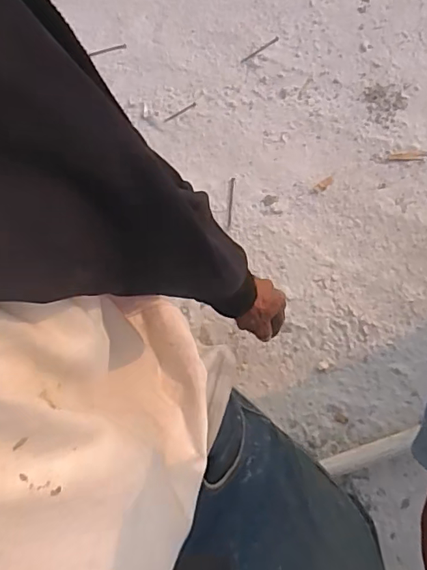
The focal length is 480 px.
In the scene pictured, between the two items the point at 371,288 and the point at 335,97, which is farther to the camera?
the point at 335,97

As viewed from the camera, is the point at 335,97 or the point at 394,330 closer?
the point at 394,330

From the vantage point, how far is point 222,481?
530 millimetres

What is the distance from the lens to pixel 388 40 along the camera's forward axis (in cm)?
98.0

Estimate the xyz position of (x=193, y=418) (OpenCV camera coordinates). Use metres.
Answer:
(-0.015, 0.107, 0.427)

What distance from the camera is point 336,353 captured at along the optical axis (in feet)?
2.71

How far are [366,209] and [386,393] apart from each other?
12.77 inches

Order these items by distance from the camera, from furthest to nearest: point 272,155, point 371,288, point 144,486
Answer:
point 272,155
point 371,288
point 144,486

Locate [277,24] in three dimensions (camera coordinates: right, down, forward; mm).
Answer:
(151, -610, 1036)

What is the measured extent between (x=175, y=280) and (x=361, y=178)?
722 millimetres

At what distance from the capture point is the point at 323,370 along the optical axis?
2.693ft

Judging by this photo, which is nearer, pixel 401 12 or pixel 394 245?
pixel 394 245

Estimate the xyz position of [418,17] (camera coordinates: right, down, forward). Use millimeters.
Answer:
(472, -609, 992)

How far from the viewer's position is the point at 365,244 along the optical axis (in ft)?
2.85

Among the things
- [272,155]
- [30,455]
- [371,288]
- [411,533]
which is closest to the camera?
[30,455]

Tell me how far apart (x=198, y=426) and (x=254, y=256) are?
0.50 meters

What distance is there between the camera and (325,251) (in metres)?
0.87

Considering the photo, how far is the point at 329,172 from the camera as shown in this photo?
2.994 feet

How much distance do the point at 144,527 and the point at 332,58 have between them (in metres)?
0.99

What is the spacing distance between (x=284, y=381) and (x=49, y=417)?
0.67 m

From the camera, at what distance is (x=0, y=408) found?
166 mm

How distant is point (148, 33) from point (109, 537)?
1114 millimetres

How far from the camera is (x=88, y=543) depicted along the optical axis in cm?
22.6
